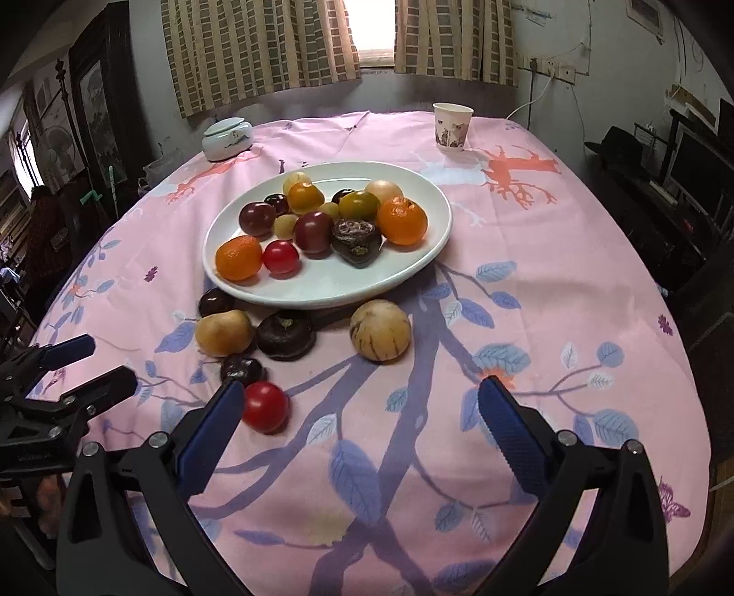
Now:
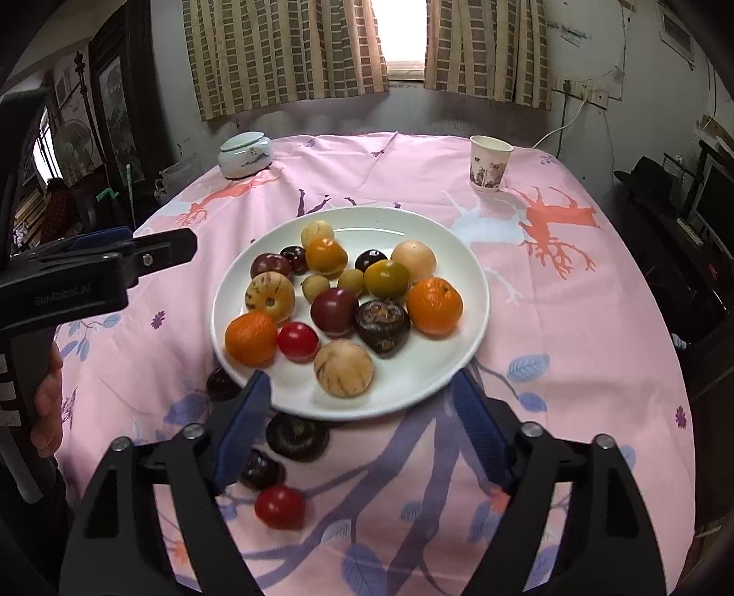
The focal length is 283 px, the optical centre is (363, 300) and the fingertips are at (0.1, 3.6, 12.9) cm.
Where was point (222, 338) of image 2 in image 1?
[212, 260]
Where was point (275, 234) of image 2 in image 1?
[259, 187]
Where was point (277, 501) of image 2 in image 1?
[260, 396]
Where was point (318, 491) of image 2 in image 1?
[302, 388]
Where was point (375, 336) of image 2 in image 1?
[350, 244]
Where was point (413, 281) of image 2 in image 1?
[382, 204]
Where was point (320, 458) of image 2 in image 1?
[304, 357]
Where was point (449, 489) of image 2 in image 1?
[433, 377]
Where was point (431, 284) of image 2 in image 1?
[396, 199]
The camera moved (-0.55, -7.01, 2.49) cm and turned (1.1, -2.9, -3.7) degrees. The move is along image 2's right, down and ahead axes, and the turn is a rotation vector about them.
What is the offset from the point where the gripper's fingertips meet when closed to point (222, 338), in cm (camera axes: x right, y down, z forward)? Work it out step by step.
Same point in image 1: (212, 260)
Lens distortion: too large to triangulate
Estimated depth ≈ 22.0 cm
Right of the camera ≈ -12.1 cm
Down from the camera ≈ 3.3 cm
Offset = (right, down, depth) - fingertips = (-12.1, 3.3, 22.0) - (0.1, 3.6, 12.9) = (-12.2, -0.3, 9.1) cm
Would the fingertips close on that exact spot? no
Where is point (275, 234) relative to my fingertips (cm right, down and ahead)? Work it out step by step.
Same point in image 1: (259, 187)
Lens distortion: too large to triangulate
Estimated depth ≈ 31.8 cm
Right of the camera ≈ -10.3 cm
Down from the camera ≈ -7.8 cm
Offset = (right, down, depth) - fingertips = (-10.3, -7.8, 31.8) - (0.1, 3.6, 12.9) = (-10.4, -11.4, 18.9) cm
Would the fingertips close on that exact spot? no
